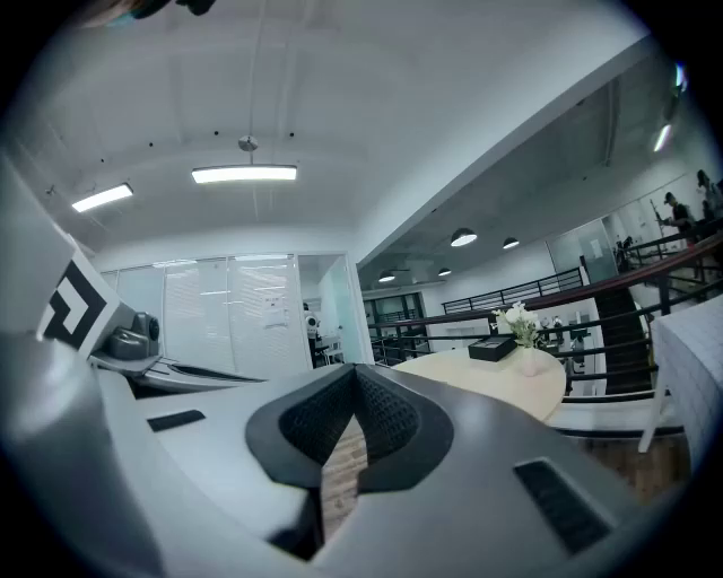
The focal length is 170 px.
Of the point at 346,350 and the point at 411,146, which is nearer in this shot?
the point at 411,146

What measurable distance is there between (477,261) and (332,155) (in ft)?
19.475

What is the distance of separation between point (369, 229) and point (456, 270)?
5.271 metres

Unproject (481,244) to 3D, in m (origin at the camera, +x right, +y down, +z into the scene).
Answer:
(4.448, -1.411, 5.265)

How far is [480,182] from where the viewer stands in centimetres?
301.3

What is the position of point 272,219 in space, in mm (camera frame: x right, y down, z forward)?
(-1479, -1107, 2661)

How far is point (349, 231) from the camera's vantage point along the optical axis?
3220 millimetres

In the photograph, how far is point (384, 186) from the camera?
2195 millimetres

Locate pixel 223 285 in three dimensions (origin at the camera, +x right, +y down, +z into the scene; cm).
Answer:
(-201.7, 2.4, 214.6)

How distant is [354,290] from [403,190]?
71.29 inches

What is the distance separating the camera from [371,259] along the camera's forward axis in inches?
119.71

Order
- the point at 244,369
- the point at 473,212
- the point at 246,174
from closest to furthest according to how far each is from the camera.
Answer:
the point at 246,174, the point at 244,369, the point at 473,212

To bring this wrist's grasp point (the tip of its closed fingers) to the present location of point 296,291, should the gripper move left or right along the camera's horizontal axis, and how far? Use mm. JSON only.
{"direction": "left", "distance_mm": 970}

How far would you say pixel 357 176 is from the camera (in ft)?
8.879

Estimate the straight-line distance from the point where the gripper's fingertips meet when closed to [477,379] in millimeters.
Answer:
860

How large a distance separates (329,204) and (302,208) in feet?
1.805

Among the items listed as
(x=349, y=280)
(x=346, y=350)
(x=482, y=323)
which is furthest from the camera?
(x=482, y=323)

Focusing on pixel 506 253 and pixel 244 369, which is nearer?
pixel 244 369

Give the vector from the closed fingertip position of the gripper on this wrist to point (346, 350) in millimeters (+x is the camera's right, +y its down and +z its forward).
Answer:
(-251, 1373, 3351)

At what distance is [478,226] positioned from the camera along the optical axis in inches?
194.65

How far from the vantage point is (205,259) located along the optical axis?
2.076 metres

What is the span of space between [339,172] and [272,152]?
110.0cm

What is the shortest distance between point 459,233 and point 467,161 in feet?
6.434

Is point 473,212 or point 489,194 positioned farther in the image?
point 473,212

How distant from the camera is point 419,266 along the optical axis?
5936 mm

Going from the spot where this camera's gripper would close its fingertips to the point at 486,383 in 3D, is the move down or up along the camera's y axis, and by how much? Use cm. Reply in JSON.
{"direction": "down", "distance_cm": 38.1}

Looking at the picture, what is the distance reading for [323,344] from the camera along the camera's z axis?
4.169 metres
